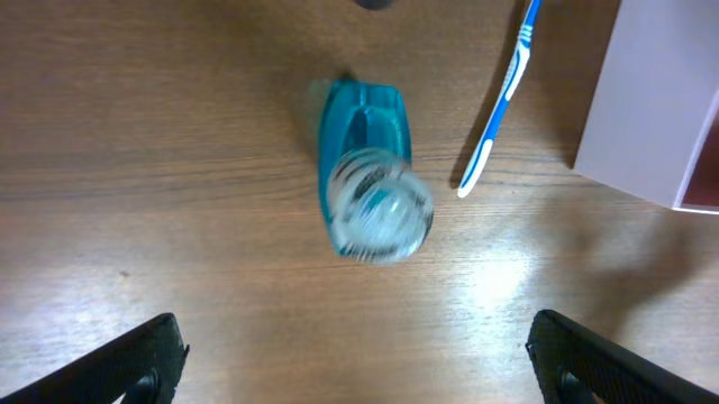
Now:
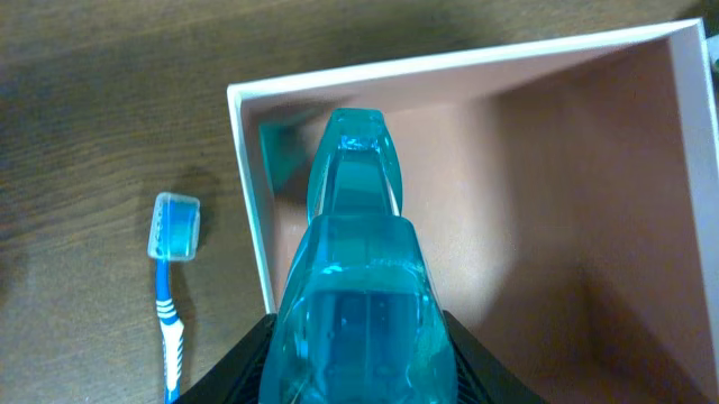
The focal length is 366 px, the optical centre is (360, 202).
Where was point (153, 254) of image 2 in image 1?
out of view
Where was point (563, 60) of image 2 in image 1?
out of view
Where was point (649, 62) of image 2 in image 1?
out of view
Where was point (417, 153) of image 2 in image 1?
out of view
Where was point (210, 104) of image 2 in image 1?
out of view
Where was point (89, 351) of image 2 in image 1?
[449, 54]
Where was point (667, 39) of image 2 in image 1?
out of view
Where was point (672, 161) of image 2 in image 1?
out of view
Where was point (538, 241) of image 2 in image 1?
out of view
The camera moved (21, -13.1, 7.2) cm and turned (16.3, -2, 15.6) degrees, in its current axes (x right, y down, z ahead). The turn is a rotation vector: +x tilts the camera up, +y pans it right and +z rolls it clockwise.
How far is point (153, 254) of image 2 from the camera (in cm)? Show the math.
In image 1: out of view, so can't triangulate
Estimated depth ≈ 19.7 cm
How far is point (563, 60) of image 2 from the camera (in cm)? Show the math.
In image 1: out of view, so can't triangulate
Estimated depth ≈ 17.5 cm
